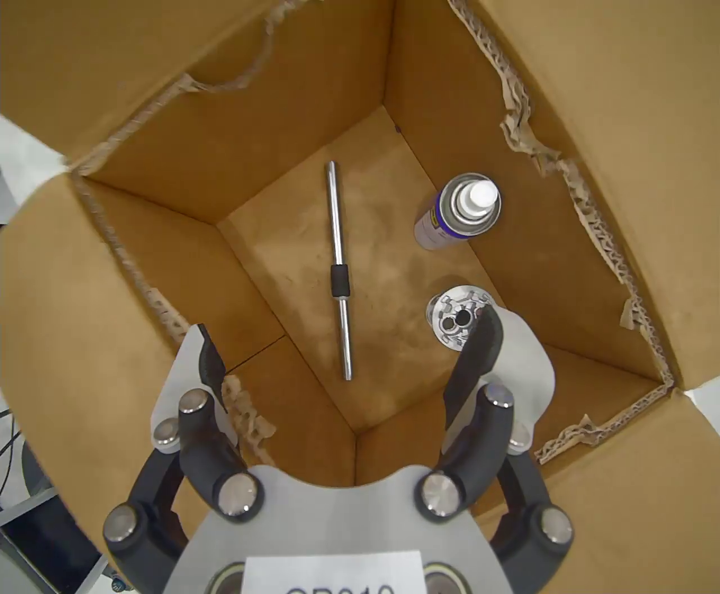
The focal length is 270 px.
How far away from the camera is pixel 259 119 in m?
0.20

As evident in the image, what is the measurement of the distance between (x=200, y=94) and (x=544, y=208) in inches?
8.60

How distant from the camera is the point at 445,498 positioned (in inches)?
2.20

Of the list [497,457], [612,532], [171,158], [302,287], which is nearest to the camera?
[497,457]

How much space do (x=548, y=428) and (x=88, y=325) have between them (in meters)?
0.28

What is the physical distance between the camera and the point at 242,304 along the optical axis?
0.25 meters

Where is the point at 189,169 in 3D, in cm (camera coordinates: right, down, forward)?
(-12.9, -9.6, 20.6)

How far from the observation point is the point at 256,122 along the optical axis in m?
0.20

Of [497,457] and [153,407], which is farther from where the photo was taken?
[153,407]

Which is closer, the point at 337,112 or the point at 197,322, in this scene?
the point at 197,322

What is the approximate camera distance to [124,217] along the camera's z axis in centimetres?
17.0

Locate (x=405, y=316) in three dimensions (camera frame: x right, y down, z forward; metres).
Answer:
(0.054, 0.026, 0.296)

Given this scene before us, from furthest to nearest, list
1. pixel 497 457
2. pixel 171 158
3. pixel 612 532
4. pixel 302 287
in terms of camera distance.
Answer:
pixel 302 287 > pixel 171 158 > pixel 612 532 > pixel 497 457

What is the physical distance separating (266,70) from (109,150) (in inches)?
4.19

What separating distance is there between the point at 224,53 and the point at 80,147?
0.323 feet

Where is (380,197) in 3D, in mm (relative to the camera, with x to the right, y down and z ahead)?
(26, -100, 286)

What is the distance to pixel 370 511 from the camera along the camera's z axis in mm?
55

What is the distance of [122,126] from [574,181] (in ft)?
0.82

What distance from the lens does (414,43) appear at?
17.4cm

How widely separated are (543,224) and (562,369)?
4.76 inches

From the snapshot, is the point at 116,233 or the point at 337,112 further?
the point at 337,112

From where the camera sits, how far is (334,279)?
282 millimetres

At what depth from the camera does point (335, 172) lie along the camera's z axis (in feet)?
0.90
